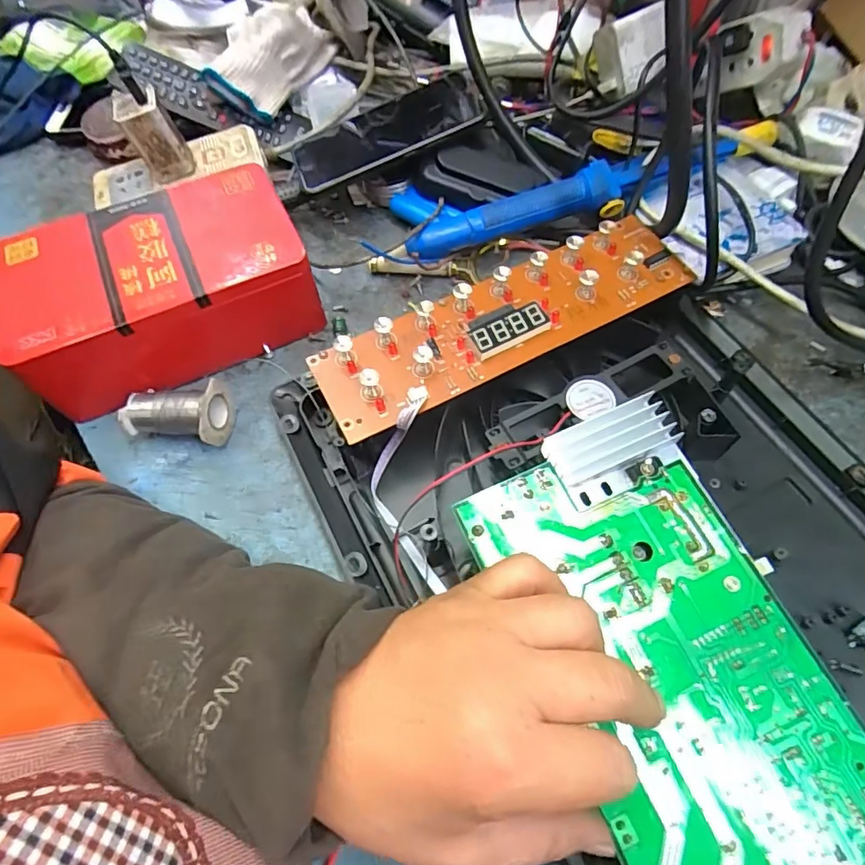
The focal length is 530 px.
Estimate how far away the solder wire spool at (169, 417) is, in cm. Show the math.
Opposite edges: (123, 429), (234, 405)
Physical size ≈ 7.8 cm
Size in pixels = sqrt((234 - 123)^2 + (429 - 405)^2) = 114 px
Distance from the camera = focal length * physical size / size in pixels = 530 * 7.8 / 114 = 36.3 cm
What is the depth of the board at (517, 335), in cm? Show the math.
Opposite edges: (325, 402), (661, 242)
Physical size ≈ 23.9 cm
Size in pixels = sqrt((661 - 325)^2 + (402 - 242)^2) = 372 px
Distance from the camera = focal length * physical size / size in pixels = 530 * 23.9 / 372 = 34.1 cm
